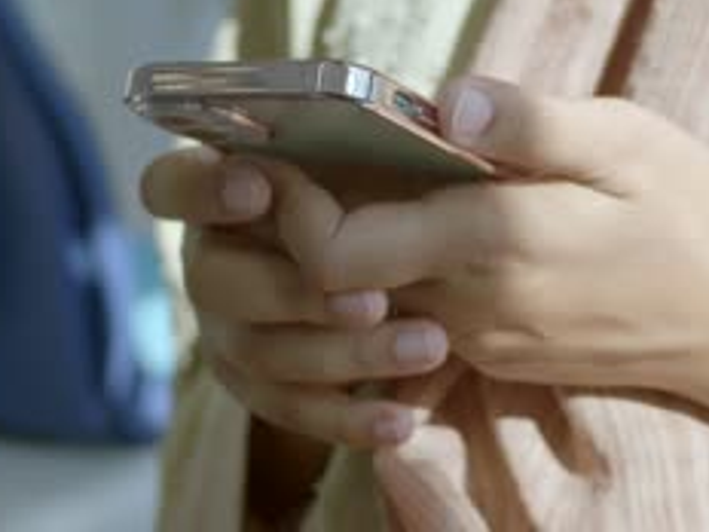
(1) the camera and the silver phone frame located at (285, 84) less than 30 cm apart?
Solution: no
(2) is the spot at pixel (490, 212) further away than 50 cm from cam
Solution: yes
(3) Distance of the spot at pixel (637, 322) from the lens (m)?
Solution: 0.744
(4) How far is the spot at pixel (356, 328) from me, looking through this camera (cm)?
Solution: 77.8
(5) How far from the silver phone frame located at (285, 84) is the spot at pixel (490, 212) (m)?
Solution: 0.097
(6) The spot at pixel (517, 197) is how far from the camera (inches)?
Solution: 29.0
